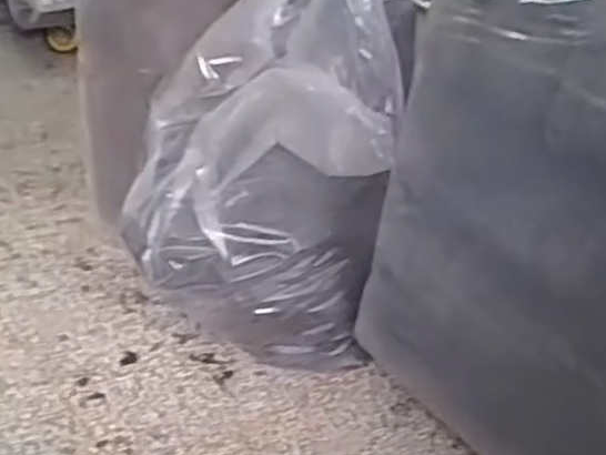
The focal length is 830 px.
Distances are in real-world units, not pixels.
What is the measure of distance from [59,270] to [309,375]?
67.0 cm

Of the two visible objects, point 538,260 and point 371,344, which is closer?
point 538,260

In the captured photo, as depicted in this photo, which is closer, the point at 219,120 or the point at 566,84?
the point at 566,84

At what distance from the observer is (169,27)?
5.831 ft

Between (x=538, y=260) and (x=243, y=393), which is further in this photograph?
(x=243, y=393)

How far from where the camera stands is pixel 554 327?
1.261 meters

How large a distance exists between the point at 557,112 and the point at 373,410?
76.7cm

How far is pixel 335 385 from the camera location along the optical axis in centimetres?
171.3

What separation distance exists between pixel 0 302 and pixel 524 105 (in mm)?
1290

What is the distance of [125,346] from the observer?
182.2 centimetres

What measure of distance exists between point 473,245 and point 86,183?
4.109 feet

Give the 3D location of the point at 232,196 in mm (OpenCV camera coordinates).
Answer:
(-131, -56, 1638)

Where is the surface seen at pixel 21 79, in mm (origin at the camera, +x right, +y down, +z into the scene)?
(-852, -448, 2740)

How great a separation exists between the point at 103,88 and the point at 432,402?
36.63 inches

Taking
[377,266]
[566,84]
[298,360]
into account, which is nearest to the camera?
[566,84]

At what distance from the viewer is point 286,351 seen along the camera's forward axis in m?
1.717

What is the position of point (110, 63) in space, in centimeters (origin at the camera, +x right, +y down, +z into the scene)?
(-38.1, -32.6, 177.6)

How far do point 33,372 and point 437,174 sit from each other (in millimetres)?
956

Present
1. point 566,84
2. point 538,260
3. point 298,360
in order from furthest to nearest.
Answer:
point 298,360, point 538,260, point 566,84

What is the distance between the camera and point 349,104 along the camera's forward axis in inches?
61.67

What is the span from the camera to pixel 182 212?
65.82 inches

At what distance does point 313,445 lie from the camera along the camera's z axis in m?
1.591

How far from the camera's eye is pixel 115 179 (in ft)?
6.208
